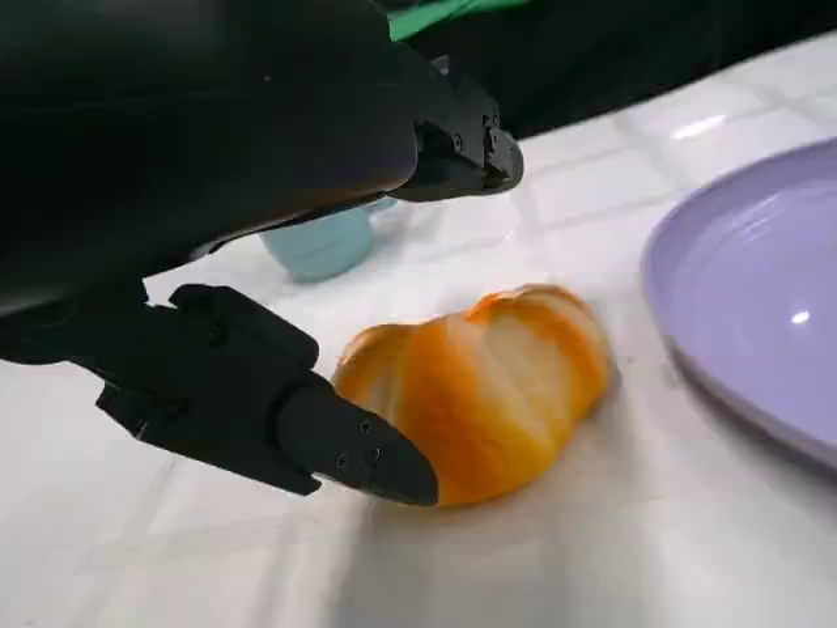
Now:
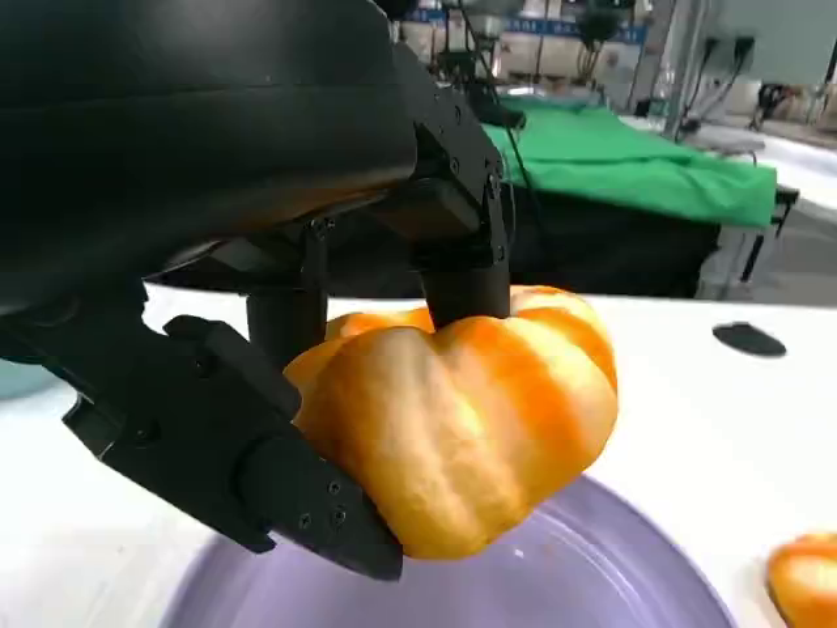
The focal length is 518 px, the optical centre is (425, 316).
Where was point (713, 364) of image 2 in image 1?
out of view
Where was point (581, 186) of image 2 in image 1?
out of view
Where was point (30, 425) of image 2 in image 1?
[379, 286]
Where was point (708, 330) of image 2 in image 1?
out of view
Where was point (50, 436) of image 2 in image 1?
[401, 287]
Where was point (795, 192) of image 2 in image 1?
out of view
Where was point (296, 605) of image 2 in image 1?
[758, 320]
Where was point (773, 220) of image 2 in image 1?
out of view
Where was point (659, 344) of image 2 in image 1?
out of view
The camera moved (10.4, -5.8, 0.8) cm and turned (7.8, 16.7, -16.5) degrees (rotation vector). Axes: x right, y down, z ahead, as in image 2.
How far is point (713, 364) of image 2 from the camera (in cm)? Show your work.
Same point in image 1: out of view, so can't triangulate
Estimated depth ≈ 40.7 cm
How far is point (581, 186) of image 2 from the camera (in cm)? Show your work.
Same point in image 1: out of view, so can't triangulate
Estimated depth ≈ 64.4 cm
